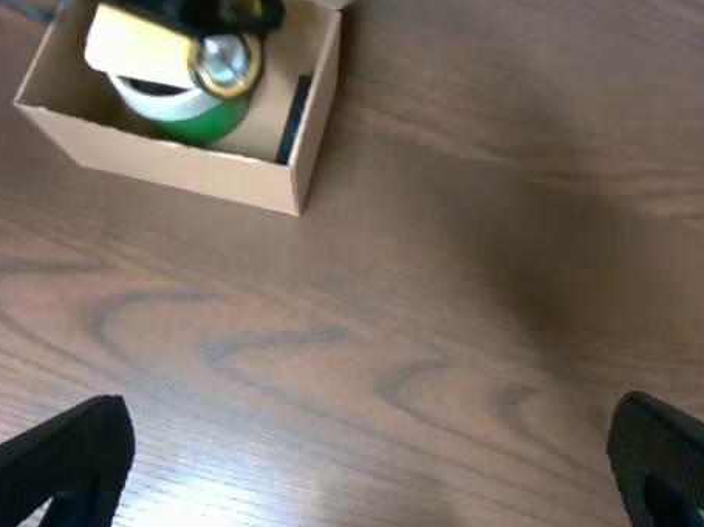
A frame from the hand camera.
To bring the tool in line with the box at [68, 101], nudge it left.
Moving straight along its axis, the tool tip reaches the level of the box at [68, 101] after 31.2 centimetres.
